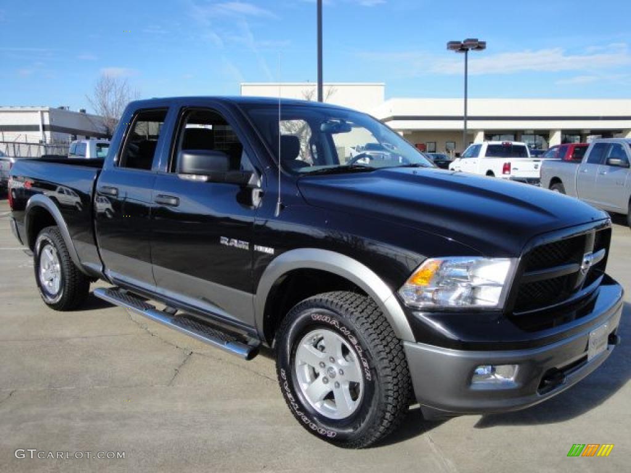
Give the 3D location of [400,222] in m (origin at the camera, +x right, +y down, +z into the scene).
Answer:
(0.43, -0.07, 2.82)

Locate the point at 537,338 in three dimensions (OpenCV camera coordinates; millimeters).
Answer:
(1041, 479, 2650)

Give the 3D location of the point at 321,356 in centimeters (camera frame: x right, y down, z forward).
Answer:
(3, 67, 316)

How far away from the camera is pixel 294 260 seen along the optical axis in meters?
3.14

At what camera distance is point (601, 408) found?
3.61 metres

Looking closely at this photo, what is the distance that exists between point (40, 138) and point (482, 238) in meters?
56.2

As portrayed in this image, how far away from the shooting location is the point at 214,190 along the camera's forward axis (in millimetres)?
3693

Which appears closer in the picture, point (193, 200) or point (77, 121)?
point (193, 200)

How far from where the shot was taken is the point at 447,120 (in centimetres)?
4766

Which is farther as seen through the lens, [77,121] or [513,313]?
[77,121]

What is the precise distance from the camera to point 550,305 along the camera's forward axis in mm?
2922

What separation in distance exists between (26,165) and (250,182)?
11.6ft

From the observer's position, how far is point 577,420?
3.44m

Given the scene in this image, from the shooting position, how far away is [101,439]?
3.24m

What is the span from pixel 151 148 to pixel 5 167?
1673cm

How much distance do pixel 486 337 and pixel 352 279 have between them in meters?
0.71

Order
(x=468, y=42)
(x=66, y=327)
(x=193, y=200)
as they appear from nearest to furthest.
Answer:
(x=193, y=200) → (x=66, y=327) → (x=468, y=42)

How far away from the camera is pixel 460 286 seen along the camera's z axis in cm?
264

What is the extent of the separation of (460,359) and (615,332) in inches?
60.2

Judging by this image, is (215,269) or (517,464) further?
(215,269)

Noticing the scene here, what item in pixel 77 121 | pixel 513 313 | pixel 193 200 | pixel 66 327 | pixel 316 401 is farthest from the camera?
pixel 77 121

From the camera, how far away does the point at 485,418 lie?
3498 millimetres

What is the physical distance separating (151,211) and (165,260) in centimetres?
38
